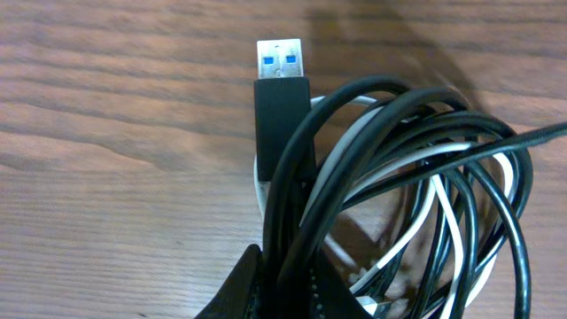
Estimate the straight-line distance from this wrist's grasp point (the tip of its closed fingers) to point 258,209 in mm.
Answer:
55

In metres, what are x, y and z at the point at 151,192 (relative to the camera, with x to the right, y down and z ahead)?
(-0.072, 0.018, 0.153)

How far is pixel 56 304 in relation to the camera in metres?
0.163

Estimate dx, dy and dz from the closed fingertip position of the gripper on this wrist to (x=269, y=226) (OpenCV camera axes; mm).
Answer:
(-4, -15, -14)

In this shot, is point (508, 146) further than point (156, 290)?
No

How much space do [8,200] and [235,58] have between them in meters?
0.152

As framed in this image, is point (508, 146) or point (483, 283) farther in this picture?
point (483, 283)

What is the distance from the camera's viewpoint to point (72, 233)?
15.9 centimetres

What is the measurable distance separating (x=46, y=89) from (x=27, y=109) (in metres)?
0.016

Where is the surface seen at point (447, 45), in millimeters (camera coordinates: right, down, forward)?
(77, -54, 135)

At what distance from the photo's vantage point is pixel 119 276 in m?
0.158

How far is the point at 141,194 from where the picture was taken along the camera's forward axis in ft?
0.505

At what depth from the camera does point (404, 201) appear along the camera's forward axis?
14.1 cm

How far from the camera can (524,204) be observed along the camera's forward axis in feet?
0.411

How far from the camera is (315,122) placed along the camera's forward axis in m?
0.092

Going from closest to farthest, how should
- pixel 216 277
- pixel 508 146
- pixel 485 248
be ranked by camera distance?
1. pixel 508 146
2. pixel 485 248
3. pixel 216 277

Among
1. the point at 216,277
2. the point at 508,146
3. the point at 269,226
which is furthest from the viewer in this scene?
the point at 216,277

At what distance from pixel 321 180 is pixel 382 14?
9.9 centimetres

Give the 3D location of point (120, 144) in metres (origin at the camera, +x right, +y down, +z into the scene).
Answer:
(-0.088, -0.008, 0.153)

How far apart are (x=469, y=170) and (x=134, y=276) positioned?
17.7 centimetres

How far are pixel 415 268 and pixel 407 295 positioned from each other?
1.5 centimetres

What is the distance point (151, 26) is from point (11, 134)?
0.101m

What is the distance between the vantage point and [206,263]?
153 mm

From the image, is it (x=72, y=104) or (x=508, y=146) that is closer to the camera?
(x=508, y=146)

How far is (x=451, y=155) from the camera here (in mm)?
110

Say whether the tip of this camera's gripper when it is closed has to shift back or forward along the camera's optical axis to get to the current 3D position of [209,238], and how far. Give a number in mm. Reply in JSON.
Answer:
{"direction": "forward", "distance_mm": 57}

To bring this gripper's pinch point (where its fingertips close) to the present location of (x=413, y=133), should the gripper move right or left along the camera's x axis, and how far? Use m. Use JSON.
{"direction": "right", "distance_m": 0.046}
